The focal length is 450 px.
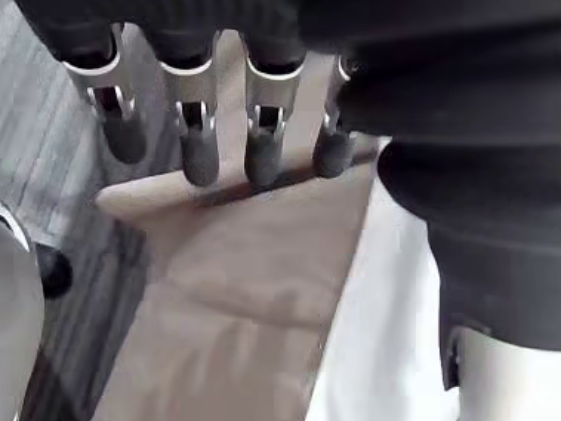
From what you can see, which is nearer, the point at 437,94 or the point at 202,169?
the point at 437,94

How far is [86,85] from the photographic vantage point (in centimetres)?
12.8

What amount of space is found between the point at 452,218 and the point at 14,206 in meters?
0.623

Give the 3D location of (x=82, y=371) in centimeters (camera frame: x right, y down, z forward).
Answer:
(-25.2, 20.4, 55.8)

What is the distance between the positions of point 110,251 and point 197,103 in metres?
0.512

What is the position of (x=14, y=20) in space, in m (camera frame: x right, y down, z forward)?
(-0.360, -0.255, 0.632)

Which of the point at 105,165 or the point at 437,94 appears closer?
the point at 437,94

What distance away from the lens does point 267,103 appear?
14.9 centimetres

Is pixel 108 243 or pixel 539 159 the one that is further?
pixel 108 243

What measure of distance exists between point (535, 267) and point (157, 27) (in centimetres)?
7.6

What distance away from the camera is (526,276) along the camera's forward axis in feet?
0.204

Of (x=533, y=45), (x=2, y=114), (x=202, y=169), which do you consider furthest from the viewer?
(x=2, y=114)

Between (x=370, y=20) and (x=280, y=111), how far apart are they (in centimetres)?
10.1

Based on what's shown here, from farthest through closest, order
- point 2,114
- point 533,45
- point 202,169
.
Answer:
point 2,114 > point 202,169 > point 533,45

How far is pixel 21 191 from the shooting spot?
0.578 metres

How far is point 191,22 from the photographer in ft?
0.265

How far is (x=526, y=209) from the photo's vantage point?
0.183 feet

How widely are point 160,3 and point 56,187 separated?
1.927ft

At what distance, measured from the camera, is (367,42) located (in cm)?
5.8

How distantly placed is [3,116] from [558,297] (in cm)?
67.6

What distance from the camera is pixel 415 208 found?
0.230 feet

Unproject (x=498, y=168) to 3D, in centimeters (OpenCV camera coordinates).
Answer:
(2.8, -0.5, 5.7)

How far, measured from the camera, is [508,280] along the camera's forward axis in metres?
0.064
